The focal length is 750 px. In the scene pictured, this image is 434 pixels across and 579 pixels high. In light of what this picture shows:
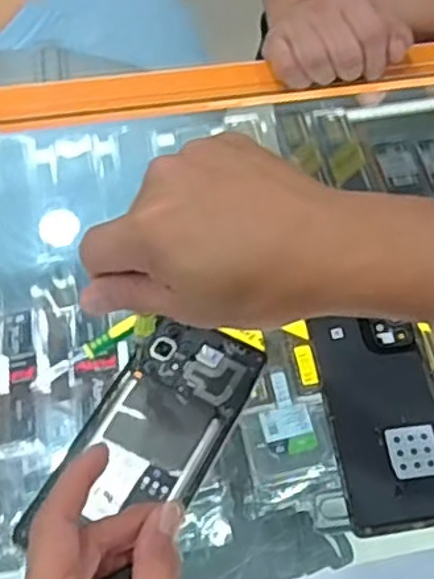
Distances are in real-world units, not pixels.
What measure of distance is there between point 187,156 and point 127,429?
0.176 m

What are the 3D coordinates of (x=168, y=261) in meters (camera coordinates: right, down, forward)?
(-0.019, -0.011, 0.302)

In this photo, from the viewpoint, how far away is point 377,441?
430 mm

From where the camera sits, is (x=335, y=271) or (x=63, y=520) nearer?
(x=335, y=271)

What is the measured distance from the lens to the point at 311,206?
0.985 ft

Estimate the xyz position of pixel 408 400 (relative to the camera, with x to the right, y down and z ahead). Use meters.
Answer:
(0.114, 0.066, 0.443)

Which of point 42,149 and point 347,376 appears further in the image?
point 42,149

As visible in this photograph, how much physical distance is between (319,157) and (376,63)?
1.016 ft

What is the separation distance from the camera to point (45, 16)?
2.651 ft

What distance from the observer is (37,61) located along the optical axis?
0.767m

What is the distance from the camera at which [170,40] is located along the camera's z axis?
863 millimetres

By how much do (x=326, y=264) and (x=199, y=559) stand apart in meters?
0.668

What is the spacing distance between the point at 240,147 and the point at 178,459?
0.182m

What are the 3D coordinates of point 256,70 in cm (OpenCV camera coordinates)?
(3.1, -17.3, 58.3)

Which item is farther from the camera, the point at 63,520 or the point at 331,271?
the point at 63,520

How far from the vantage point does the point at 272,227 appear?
0.299 meters

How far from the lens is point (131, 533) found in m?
0.365

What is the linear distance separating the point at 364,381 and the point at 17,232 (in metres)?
0.473

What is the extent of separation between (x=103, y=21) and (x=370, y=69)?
0.383 meters

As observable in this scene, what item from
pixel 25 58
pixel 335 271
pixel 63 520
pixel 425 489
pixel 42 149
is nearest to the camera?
pixel 335 271

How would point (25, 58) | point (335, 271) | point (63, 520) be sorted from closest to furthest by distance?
point (335, 271), point (63, 520), point (25, 58)

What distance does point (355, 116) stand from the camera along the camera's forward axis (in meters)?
0.915

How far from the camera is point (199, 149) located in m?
0.324
